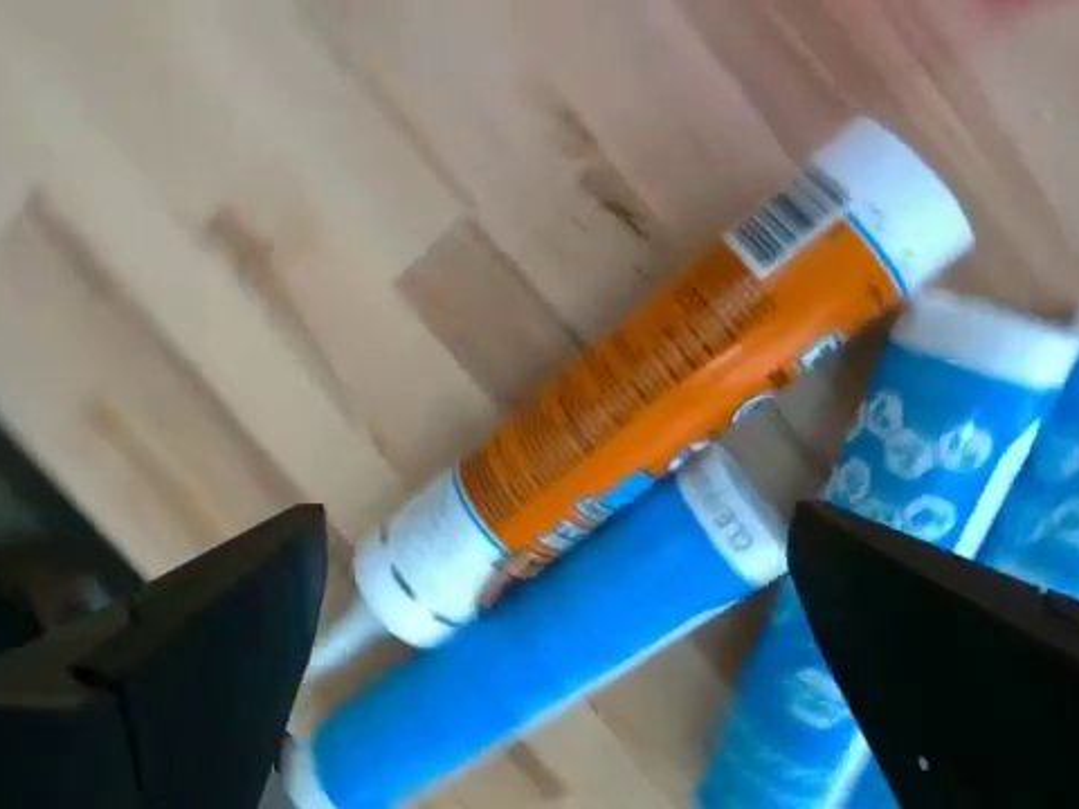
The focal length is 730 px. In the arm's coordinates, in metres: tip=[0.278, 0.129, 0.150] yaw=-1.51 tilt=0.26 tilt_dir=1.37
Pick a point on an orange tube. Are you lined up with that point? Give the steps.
Orange tube: at (671, 428)
Spot straight below the gripper: (634, 360)
Error right in the picture ≈ 0.012 m
Error up in the picture ≈ -0.019 m
Picture right, in the arm's axes = (cos(yaw), sin(yaw)) = (cos(-1.51), sin(-1.51)) = (0.061, -0.998)
Picture up, in the arm's axes = (-sin(yaw), cos(yaw)) = (0.998, 0.061)
Move = error right * picture right + error up * picture up = 0.012 * (0.061, -0.998) + (-0.019) * (0.998, 0.061) = (-0.018, -0.013) m
Target = tip + move = (0.278, 0.129) + (-0.018, -0.013) = (0.260, 0.116) m
Length of the move = sqrt((-0.018)^2 + (-0.013)^2) = 0.022 m
Lined up (within 0.02 m)? 0.022 >= 0.02, so no
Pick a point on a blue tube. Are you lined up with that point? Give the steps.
Blue tube: at (536, 652)
Spot straight below the gripper: (634, 360)
Error right in the picture ≈ -0.026 m
Error up in the picture ≈ -0.102 m
Picture right, in the arm's axes = (cos(yaw), sin(yaw)) = (cos(-1.51), sin(-1.51)) = (0.061, -0.998)
Picture up, in the arm's axes = (-sin(yaw), cos(yaw)) = (0.998, 0.061)
Move = error right * picture right + error up * picture up = -0.026 * (0.061, -0.998) + (-0.102) * (0.998, 0.061) = (-0.103, 0.020) m
Target = tip + move = (0.278, 0.129) + (-0.103, 0.020) = (0.175, 0.149) m
Length of the move = sqrt((-0.103)^2 + 0.020^2) = 0.105 m
Lined up (within 0.02 m)? 0.105 >= 0.02, so no
